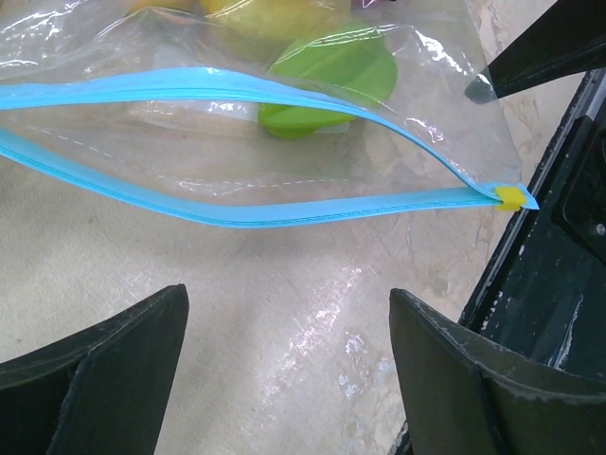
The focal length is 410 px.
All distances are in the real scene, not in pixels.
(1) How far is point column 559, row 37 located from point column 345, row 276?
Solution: I get 15.7 cm.
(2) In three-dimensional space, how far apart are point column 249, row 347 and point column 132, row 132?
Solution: Just about 13.2 cm.
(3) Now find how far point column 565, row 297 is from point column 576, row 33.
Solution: Approximately 21.4 cm.
